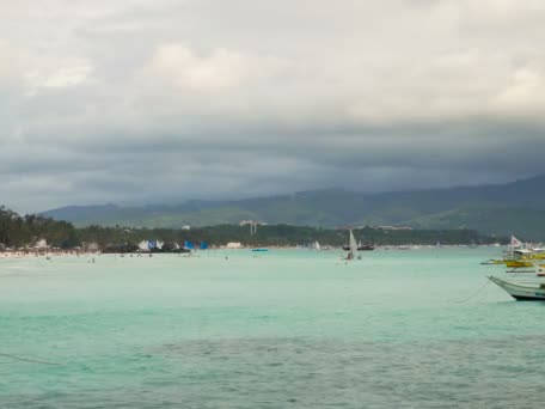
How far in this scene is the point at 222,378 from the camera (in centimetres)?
4093

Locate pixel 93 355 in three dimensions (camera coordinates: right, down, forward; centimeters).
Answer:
(-1082, 916, 5007)

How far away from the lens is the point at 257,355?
160 feet

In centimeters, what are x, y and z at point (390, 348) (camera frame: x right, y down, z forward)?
(733, 898, 5182)

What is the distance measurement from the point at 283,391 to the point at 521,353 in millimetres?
18160

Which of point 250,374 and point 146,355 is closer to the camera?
point 250,374

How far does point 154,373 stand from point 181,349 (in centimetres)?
927

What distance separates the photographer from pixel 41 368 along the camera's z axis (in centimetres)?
4482

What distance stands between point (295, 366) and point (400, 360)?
629 cm

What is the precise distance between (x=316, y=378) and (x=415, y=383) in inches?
190

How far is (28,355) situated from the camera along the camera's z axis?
50.2m

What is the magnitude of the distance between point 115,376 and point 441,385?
53.5 feet

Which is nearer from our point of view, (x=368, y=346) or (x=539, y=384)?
(x=539, y=384)

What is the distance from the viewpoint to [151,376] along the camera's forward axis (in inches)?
1659

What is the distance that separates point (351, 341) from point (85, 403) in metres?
24.5

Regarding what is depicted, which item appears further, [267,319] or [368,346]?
[267,319]

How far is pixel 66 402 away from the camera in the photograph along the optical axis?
35.5m

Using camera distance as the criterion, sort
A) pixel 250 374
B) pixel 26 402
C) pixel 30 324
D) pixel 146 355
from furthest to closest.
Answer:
pixel 30 324
pixel 146 355
pixel 250 374
pixel 26 402

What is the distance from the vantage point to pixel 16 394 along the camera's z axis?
37553 mm

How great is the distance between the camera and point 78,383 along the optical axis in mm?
40154

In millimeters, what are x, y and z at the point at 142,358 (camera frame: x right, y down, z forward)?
(-7651, 9063, 48812)

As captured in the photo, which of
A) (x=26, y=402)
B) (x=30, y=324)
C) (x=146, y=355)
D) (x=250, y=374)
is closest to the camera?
(x=26, y=402)

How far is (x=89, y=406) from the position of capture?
34.7 metres
